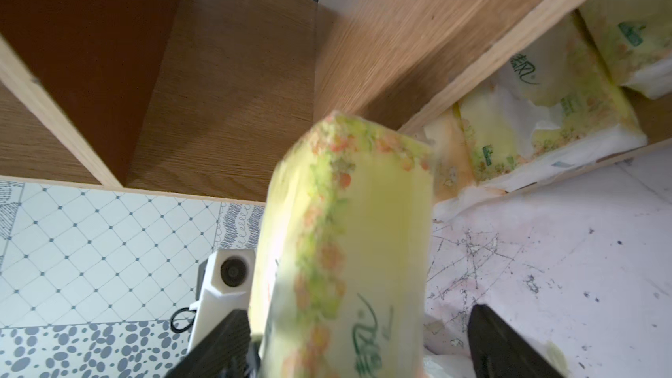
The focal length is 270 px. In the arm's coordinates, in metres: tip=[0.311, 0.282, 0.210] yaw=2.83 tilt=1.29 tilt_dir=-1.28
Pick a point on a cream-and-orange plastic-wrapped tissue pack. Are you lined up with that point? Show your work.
Cream-and-orange plastic-wrapped tissue pack: pixel (548, 116)
Spot straight below the gripper: (623, 318)
Offset right in the picture ≈ 0.031 m, ignoring height (the point only appears left of the landing spot because of the viewpoint)
Offset up in the picture ≈ 0.103 m
Picture right, in the arm's axes = (cos(yaw), sin(yaw)) = (cos(2.83), sin(2.83)) = (-0.952, 0.307)
Picture up, in the arm's axes = (-sin(yaw), cos(yaw)) = (-0.307, -0.952)
Move = offset right × picture right + offset up × picture up = 0.031 × (-0.952, 0.307) + 0.103 × (-0.307, -0.952) = (-0.061, -0.089) m
Goal = tip + move = (0.311, 0.282) + (-0.061, -0.089) = (0.250, 0.193) m
Distance to move = √((-0.061)² + (-0.089)²) = 0.108 m
Lined up (within 0.02 m)? 0.108 ≥ 0.02, so no
